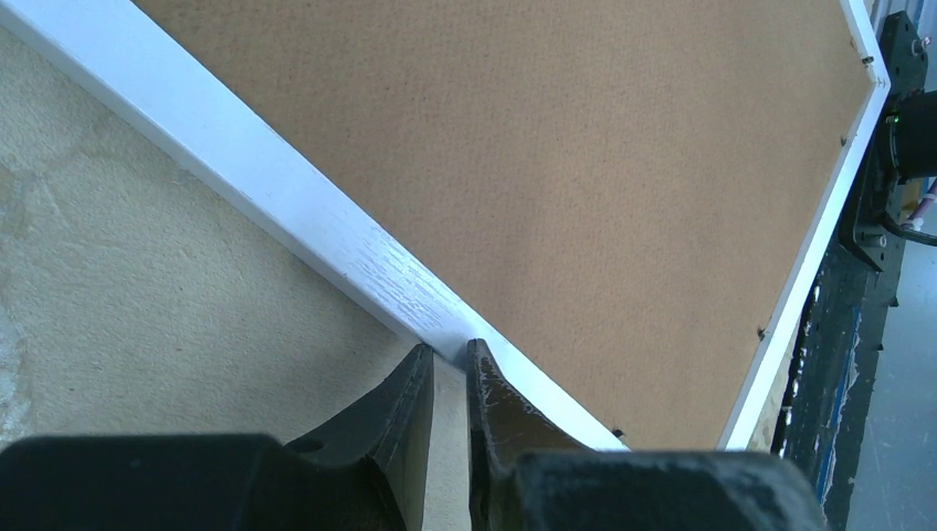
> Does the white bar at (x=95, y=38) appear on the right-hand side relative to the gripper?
no
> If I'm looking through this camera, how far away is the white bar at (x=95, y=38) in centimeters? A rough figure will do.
approx. 11 cm
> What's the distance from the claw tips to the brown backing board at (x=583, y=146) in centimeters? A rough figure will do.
approx. 10 cm
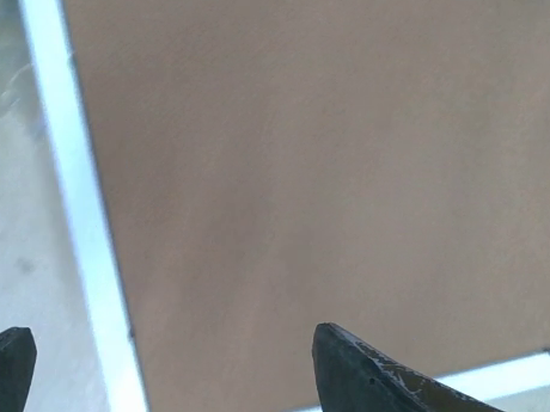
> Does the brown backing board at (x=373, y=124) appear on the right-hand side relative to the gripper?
yes
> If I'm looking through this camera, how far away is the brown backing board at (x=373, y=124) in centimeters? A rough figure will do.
approx. 27 cm
